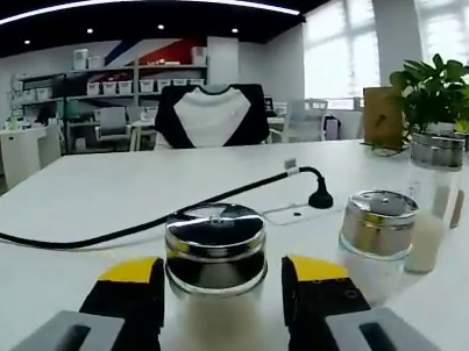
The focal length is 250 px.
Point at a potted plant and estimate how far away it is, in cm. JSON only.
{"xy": [425, 92], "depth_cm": 58.4}
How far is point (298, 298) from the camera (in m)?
0.066
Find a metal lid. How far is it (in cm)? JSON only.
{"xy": [211, 231], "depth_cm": 9.6}
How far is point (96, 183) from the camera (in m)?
0.441
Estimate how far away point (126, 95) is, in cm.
439.0
